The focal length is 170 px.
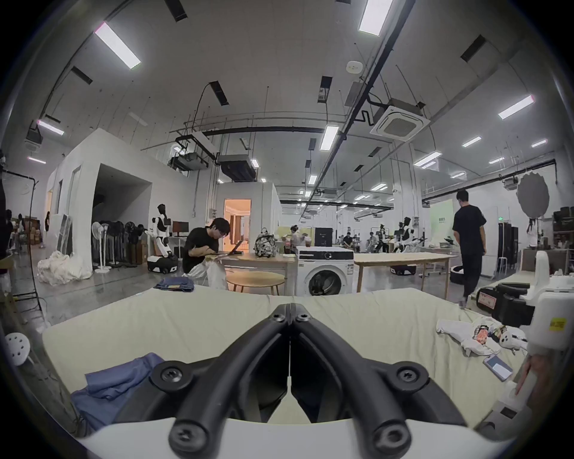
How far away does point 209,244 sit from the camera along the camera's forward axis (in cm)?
180.9

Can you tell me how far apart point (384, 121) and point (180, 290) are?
160.46 inches

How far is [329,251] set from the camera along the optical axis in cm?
167.6

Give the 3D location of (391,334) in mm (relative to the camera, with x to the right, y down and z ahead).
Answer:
(454, 455, 561)

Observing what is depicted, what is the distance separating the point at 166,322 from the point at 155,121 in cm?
789.8

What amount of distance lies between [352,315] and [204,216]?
246.33 inches

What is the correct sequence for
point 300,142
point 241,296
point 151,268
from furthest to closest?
point 300,142, point 151,268, point 241,296

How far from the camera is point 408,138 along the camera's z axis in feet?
9.575

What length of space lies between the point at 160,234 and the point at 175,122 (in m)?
5.042

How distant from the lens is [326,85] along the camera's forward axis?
3688mm

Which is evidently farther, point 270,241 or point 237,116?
point 237,116

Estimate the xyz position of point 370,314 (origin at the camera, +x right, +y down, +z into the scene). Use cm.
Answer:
(45.2, 45.9, 78.6)

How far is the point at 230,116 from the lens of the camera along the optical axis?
5.134m

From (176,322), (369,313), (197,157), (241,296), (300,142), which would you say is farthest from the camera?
(300,142)

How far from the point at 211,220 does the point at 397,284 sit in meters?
6.435

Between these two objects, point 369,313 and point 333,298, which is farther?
point 333,298

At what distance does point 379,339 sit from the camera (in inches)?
21.45

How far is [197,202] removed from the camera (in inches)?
233.10

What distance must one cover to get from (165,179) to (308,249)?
5329 mm

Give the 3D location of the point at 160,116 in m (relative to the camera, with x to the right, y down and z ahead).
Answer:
(-4.919, -4.408, 4.433)

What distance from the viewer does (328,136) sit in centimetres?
373.9

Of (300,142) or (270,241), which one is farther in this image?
(300,142)

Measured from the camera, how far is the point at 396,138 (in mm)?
3055
